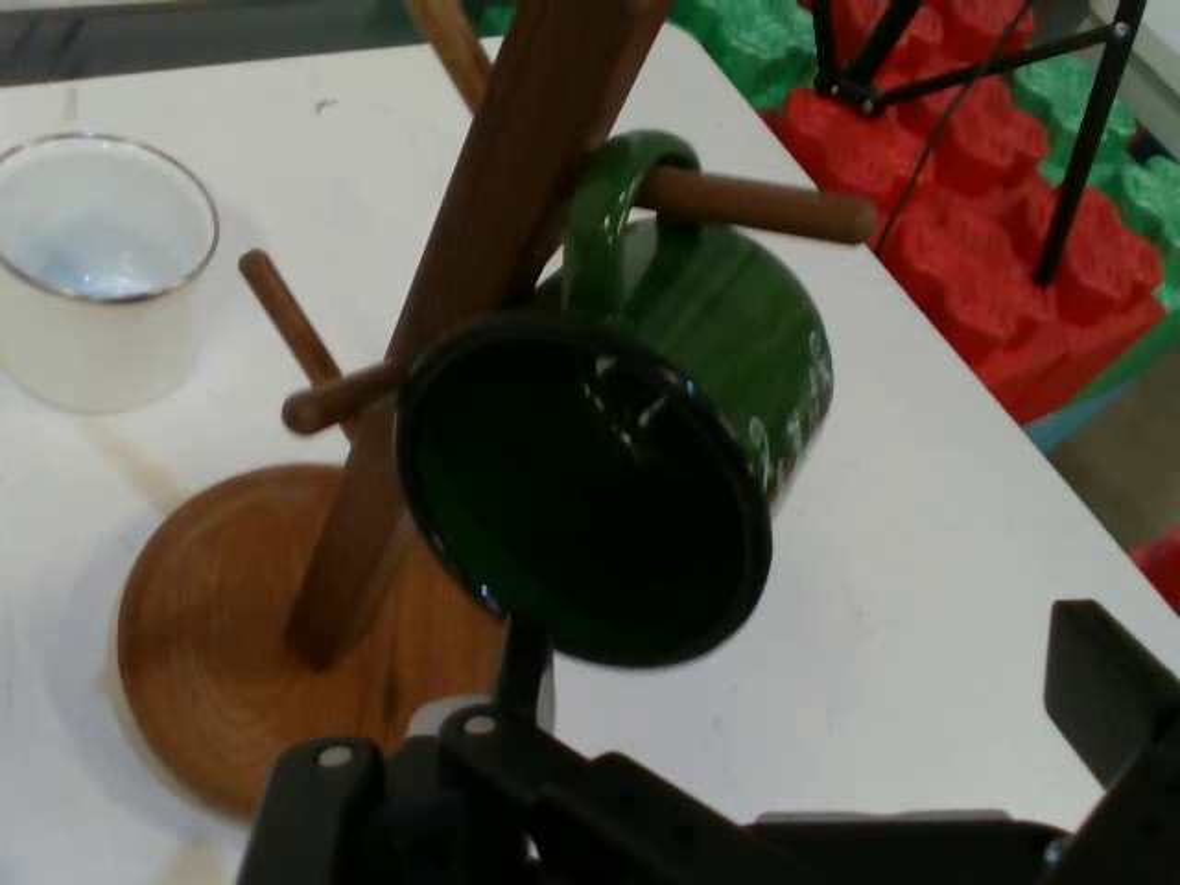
Swinging the camera right or left: which one points it more at the wooden mug tree?

Left

If the arm picks up objects in order from the right of the image to the left, which does it grab first, the green mug or the white cup?

The green mug

If the white cup tows the green mug behind it, which way is the pair heading in the image, right or left?

Left

Suppose the wooden mug tree and a cup placed at the exact middle of the image trade positions. Which way does the wooden mug tree travel, right or left?

Right

